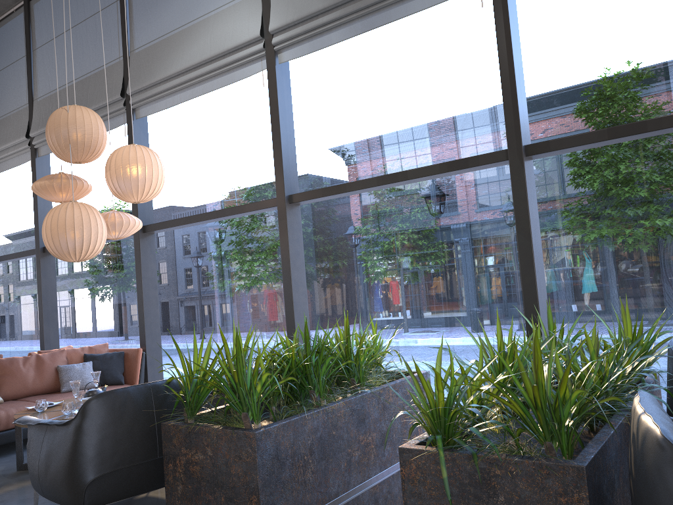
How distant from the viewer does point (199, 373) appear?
3232 mm

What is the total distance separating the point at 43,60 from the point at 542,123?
17.2 meters

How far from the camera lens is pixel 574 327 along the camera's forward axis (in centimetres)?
346

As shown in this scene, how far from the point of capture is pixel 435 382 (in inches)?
95.8

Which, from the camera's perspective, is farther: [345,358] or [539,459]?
[345,358]

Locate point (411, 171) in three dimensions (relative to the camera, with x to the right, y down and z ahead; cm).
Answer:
(56, -61, 439)

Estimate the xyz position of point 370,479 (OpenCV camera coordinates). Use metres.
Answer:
(0.20, 1.35, 3.48)

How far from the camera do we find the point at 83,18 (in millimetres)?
6933

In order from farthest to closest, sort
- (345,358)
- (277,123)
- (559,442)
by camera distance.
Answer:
(277,123) → (345,358) → (559,442)

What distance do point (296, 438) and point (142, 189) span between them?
2.56 meters

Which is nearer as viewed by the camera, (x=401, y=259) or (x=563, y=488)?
(x=563, y=488)

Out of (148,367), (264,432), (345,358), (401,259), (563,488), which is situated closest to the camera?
(563,488)

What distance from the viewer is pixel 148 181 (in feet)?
15.2

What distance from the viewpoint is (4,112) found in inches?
316

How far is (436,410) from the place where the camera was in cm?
227

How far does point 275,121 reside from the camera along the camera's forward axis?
5112mm

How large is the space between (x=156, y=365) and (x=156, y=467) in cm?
315

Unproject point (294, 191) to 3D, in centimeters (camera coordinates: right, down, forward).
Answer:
(-37, -54, 515)

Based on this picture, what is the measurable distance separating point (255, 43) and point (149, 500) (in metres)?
3.82

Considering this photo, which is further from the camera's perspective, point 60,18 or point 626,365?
point 60,18

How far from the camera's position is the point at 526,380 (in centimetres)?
220

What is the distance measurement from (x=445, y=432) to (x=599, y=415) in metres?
0.58

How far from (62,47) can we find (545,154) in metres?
6.10
